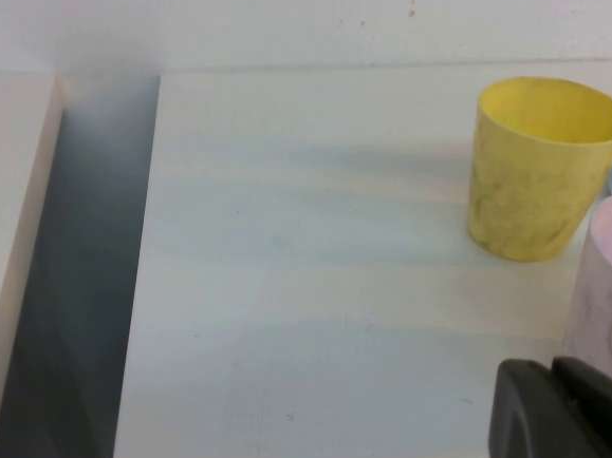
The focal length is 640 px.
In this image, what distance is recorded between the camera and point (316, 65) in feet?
1.933

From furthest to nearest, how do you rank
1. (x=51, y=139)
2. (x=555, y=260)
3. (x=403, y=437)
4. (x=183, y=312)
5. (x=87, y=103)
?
(x=87, y=103) > (x=51, y=139) > (x=555, y=260) > (x=183, y=312) > (x=403, y=437)

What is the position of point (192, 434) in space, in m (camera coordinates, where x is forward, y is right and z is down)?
(0.281, -0.050, 0.091)

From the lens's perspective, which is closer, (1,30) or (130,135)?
(1,30)

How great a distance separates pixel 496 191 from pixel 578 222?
0.173 ft

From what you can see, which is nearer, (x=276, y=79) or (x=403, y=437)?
(x=403, y=437)

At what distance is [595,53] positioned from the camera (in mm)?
621

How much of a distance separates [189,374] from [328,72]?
357 millimetres

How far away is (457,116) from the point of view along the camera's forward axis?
0.526m

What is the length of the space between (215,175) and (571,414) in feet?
1.229

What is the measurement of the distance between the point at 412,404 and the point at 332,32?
0.377 m

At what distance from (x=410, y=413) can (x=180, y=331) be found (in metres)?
0.122

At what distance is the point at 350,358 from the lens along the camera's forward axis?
0.318 meters

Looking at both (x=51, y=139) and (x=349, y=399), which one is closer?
(x=349, y=399)

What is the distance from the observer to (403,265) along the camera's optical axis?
0.376 meters

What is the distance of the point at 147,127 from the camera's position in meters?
0.602

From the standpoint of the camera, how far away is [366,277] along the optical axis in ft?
1.203

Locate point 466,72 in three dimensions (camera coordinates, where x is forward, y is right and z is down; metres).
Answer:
(0.593, 0.147, -0.143)

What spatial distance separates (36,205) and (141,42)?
18.9 cm

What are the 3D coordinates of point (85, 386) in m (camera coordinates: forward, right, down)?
(0.795, -0.277, 0.198)

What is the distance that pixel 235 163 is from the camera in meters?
0.459

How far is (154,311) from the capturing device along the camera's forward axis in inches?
13.35

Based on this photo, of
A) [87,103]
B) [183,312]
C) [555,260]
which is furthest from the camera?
[87,103]
